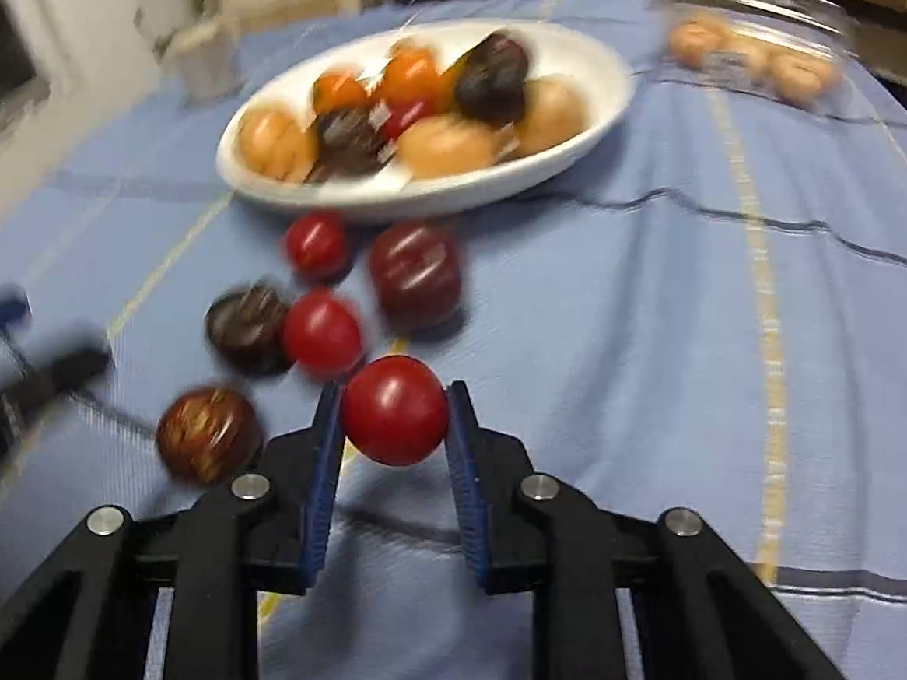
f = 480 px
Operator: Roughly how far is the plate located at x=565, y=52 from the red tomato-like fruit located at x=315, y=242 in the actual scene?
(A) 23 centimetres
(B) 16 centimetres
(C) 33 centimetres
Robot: (A) 23 centimetres
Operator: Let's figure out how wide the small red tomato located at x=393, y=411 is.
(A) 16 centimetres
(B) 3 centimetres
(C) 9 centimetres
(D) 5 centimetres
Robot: (B) 3 centimetres
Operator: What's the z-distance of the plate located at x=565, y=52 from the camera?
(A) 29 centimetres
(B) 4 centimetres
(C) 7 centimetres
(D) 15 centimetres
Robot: (A) 29 centimetres
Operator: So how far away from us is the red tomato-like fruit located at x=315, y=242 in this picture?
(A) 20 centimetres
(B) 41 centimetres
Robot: (A) 20 centimetres
